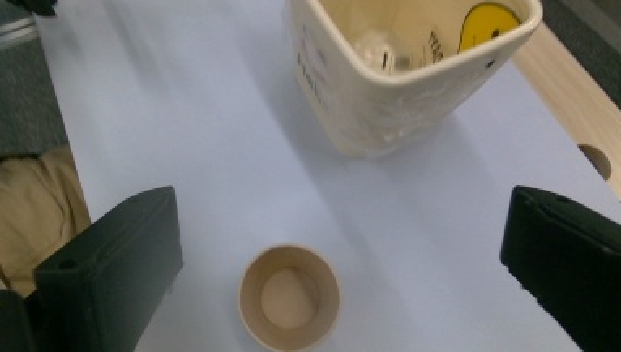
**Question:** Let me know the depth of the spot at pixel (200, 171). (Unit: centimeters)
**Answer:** Roughly 35.8 cm from the viewpoint.

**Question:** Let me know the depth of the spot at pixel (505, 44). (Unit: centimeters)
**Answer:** Roughly 24.6 cm from the viewpoint.

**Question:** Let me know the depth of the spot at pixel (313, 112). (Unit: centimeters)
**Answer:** Roughly 38.7 cm from the viewpoint.

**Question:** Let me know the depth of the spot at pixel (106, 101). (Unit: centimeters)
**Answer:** Roughly 38.0 cm from the viewpoint.

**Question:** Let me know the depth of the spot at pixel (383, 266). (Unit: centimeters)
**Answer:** Roughly 33.2 cm from the viewpoint.

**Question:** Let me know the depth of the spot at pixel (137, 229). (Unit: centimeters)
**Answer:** Roughly 7.1 cm from the viewpoint.

